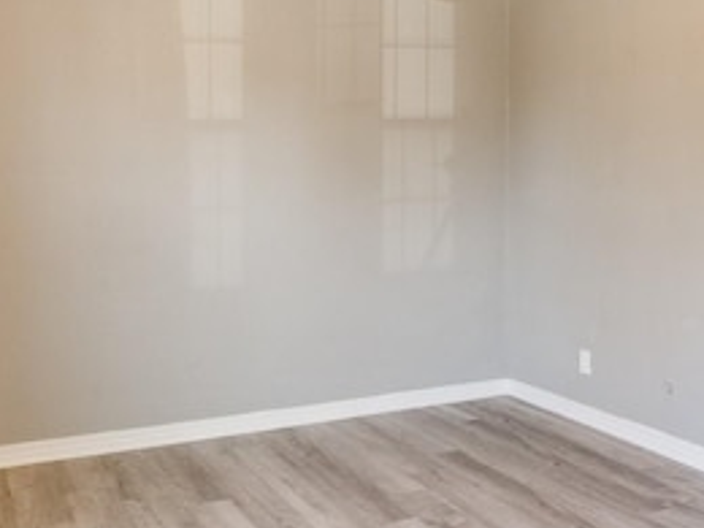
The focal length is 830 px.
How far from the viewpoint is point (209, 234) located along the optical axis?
4.09 meters

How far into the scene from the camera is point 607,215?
4.12m

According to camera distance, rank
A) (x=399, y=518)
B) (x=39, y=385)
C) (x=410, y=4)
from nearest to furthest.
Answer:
(x=399, y=518), (x=39, y=385), (x=410, y=4)

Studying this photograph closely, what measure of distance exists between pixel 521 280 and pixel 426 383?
2.62 ft

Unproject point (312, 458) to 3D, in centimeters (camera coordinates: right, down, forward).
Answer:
(-17, 87, 387)

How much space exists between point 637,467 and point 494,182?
181cm

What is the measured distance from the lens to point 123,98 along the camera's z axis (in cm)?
384

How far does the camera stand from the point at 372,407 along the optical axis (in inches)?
180

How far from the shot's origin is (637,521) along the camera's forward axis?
3152 millimetres

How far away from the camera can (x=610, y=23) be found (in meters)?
4.02

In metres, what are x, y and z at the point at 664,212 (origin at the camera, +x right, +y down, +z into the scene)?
(1.45, -0.24, 3.78)

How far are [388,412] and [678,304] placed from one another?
1.64 meters

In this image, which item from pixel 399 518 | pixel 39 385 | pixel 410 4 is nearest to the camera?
pixel 399 518

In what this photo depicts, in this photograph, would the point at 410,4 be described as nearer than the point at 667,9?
No

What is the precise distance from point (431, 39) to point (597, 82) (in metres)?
0.97

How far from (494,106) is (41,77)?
2.46 metres

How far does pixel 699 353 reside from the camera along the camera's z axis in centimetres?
366

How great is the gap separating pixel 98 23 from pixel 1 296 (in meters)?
1.29

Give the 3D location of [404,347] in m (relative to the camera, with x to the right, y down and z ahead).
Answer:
(0.30, 0.45, 4.65)

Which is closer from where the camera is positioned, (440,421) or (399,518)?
(399,518)

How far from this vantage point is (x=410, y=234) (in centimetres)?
461

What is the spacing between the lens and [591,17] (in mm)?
4146
